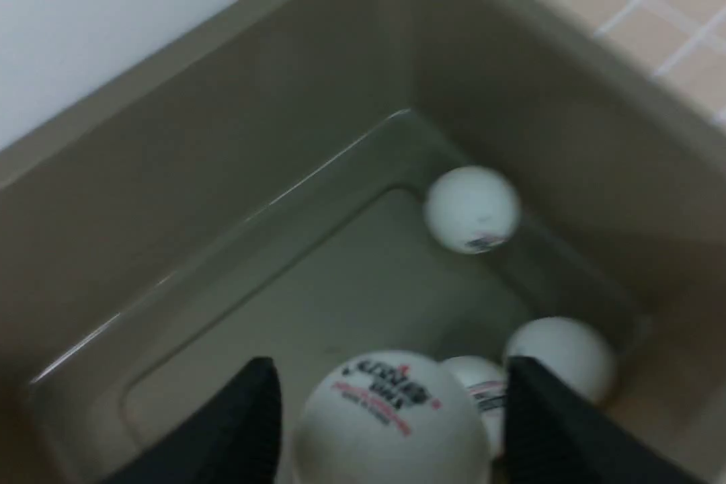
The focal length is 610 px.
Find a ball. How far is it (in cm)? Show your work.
Pixel: (472, 210)
Edges: (429, 230), (514, 188)
Span in pixels = √((514 - 429)² + (230 - 188)²) = 95 px
Actual span ≈ 4.2 cm
Distance from the camera = focal length × actual span / span in pixels = 610 × 4.2 / 95 = 27.0 cm
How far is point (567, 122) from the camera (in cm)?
24.5
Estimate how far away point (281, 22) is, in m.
0.25
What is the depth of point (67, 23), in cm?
21.0
